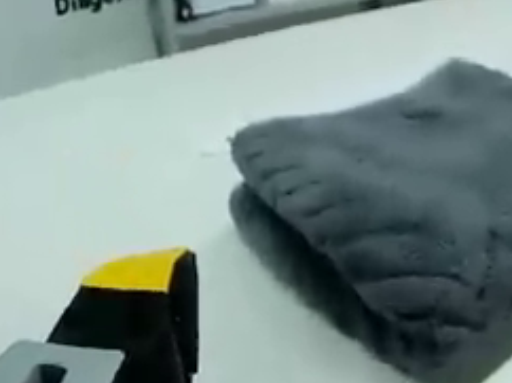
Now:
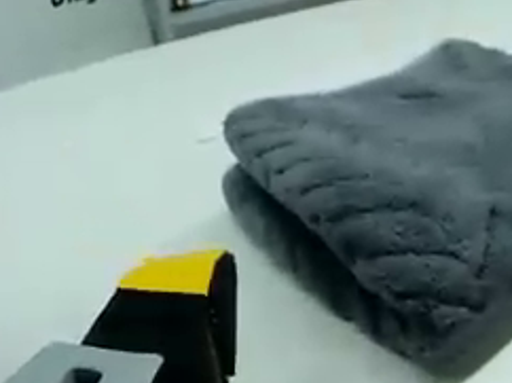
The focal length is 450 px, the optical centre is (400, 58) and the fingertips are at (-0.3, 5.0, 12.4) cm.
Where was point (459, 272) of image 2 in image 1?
[461, 293]
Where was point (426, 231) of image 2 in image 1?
[429, 253]
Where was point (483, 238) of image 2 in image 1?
[483, 259]
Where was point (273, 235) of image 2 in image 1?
[279, 254]
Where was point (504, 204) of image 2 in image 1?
[504, 226]
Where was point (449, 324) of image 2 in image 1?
[451, 343]
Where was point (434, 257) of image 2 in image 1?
[437, 278]
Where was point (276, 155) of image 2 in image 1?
[284, 177]
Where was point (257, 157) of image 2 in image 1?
[265, 179]
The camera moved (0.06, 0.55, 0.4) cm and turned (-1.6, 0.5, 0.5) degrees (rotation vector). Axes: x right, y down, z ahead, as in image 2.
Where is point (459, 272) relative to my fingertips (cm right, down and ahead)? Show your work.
Same point in image 1: (461, 293)
Lens distortion: too large to triangulate
Depth by eye ≈ 14.1 cm
Right of the camera ≈ 2.0 cm
Down from the camera ≈ 7.3 cm
From the fingertips = (right, down, depth) - fingertips = (2.0, 7.3, 14.1) - (-0.3, 5.0, 12.4) = (2.3, 2.3, 1.7) cm
Would closing now pinch that exact spot? no
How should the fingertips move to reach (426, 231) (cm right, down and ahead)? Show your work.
Same point in image 1: (429, 253)
Lens distortion: too large to triangulate
Depth by eye ≈ 15.3 cm
Right of the camera ≈ 0.9 cm
Down from the camera ≈ 6.2 cm
From the fingertips = (right, down, depth) - fingertips = (0.9, 6.2, 15.3) - (-0.3, 5.0, 12.4) = (1.2, 1.2, 2.9) cm
Would closing now pinch that exact spot? no
